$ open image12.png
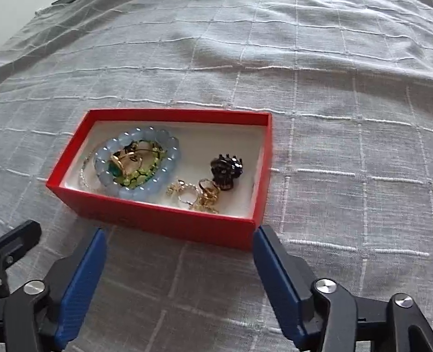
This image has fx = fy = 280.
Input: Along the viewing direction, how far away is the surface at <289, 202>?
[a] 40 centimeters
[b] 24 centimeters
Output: b
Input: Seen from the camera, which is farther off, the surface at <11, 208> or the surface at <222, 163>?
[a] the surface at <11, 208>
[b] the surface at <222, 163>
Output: a
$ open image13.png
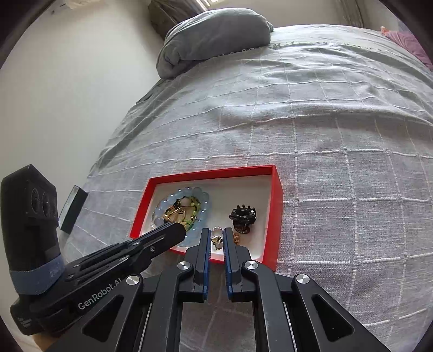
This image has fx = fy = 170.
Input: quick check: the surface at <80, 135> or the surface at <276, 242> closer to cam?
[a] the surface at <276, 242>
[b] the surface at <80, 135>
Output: a
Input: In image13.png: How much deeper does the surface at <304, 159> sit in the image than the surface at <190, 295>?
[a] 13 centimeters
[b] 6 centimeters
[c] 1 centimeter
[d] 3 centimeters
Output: a
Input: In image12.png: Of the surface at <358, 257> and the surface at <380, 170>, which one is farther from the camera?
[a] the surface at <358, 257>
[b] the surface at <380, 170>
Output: b
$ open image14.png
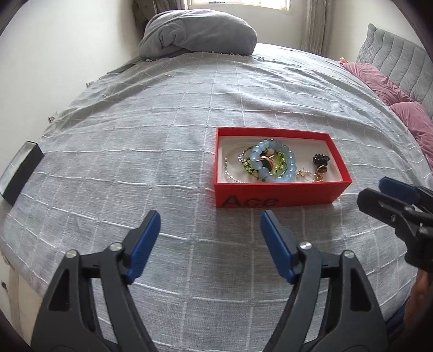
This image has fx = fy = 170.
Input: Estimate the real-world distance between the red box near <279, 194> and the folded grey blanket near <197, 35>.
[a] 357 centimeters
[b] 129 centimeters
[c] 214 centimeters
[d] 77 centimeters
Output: d
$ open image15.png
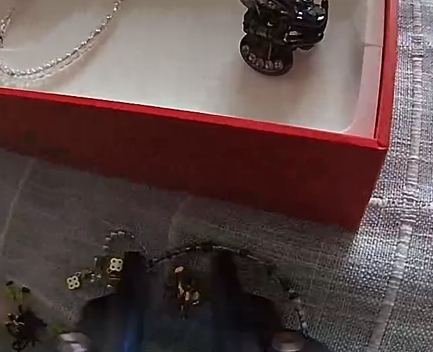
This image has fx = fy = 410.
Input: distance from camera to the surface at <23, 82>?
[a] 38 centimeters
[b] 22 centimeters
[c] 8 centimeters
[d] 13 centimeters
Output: d
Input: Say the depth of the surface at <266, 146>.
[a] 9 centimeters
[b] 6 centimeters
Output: a
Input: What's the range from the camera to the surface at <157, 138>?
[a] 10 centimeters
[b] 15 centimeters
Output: a
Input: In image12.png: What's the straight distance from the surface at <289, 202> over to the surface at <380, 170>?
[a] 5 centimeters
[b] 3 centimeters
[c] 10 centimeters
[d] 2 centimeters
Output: c
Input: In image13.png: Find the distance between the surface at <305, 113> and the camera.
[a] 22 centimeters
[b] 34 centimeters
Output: a
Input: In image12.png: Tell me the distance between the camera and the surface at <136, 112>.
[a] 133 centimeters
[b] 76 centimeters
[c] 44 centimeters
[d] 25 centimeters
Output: d
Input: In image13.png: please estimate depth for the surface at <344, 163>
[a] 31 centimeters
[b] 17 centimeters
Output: b
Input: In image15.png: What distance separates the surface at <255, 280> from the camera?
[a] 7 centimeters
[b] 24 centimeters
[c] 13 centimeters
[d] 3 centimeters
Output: c
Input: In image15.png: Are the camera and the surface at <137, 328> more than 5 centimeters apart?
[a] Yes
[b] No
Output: a
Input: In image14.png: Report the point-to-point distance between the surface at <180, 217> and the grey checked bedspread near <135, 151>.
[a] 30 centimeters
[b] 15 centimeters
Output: b
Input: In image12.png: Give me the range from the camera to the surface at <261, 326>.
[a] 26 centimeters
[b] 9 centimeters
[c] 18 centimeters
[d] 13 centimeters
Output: c
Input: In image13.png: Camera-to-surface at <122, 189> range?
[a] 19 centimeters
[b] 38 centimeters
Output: b
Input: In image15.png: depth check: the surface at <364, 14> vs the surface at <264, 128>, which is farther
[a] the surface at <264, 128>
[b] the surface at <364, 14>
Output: b
